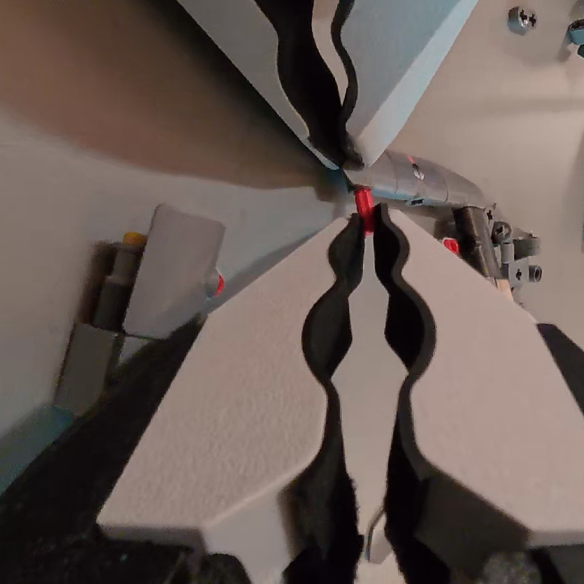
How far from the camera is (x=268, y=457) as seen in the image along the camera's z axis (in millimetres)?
74

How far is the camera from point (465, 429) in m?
0.074

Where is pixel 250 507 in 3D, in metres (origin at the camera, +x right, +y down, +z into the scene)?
(-0.004, 0.025, 0.068)

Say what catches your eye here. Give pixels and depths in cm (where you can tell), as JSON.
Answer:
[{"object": "small silver knob", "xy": [521, 19], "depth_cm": 19.9}, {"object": "small red pin", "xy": [364, 211]}, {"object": "white desk", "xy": [497, 103], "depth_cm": 20.0}, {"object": "pale panel", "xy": [174, 271], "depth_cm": 10.8}, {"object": "dark grey brick assembly", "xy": [486, 242], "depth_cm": 18.8}, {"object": "beam", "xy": [424, 176], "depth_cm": 16.7}]

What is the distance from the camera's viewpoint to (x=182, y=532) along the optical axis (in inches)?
2.64

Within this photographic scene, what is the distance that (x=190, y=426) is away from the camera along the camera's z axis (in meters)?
0.079

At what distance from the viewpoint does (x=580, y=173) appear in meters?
0.252

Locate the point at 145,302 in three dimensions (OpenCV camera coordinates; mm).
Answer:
(-25, 1, 106)

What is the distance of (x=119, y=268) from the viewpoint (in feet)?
0.364

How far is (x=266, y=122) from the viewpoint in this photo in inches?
5.39

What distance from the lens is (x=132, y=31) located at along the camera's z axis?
115 millimetres
